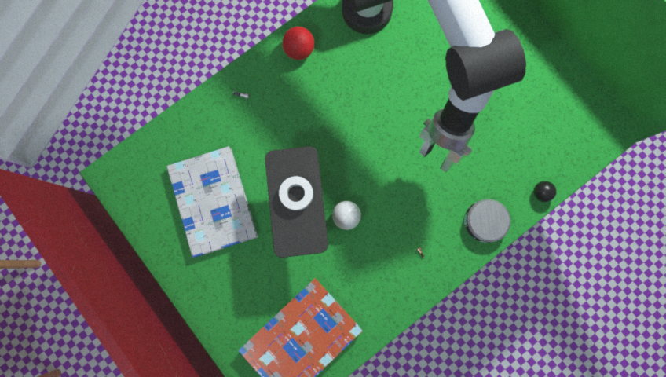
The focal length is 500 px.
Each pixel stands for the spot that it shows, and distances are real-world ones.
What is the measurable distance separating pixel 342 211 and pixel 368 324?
23.2 cm

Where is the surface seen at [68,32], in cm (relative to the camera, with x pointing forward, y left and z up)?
(171.7, 91.2, 53.8)

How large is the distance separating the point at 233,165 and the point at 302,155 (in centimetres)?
17.9

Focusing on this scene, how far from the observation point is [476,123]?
3.421 ft

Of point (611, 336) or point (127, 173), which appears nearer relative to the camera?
point (127, 173)

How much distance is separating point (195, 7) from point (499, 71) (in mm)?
1482

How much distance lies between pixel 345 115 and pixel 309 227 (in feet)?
0.927

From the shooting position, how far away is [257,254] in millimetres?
1005

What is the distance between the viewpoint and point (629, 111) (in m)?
1.045

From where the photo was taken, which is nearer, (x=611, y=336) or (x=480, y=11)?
(x=480, y=11)

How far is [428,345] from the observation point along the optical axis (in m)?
1.698

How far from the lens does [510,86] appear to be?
105.4cm

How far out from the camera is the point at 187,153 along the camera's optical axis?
103.5 cm

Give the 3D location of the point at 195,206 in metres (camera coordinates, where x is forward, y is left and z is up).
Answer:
(0.997, 0.276, -0.037)

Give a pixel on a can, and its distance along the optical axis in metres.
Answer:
[487, 221], 0.978 metres

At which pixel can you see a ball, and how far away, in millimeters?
(544, 191), 980 millimeters

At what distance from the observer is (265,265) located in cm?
100.1

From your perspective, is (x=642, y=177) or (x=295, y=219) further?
(x=642, y=177)

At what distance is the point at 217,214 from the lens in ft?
3.264
